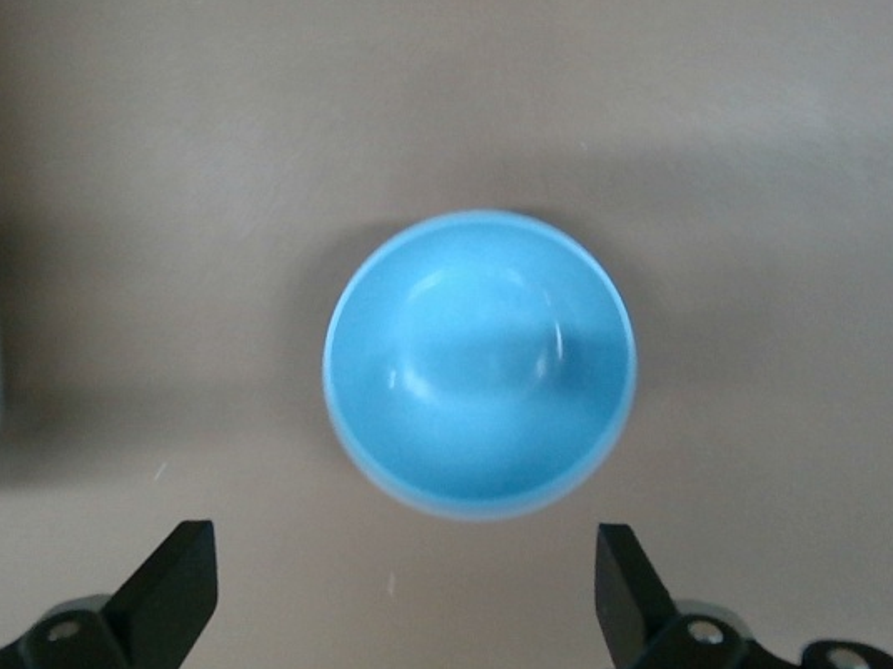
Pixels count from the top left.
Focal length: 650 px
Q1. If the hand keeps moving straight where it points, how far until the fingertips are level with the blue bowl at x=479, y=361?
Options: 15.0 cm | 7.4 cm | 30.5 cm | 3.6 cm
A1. 15.0 cm

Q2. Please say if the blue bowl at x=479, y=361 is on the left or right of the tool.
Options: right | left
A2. right

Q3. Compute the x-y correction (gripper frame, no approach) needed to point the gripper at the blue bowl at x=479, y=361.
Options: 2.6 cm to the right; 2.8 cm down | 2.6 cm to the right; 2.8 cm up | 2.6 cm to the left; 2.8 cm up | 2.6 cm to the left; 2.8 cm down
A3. 2.6 cm to the right; 2.8 cm up

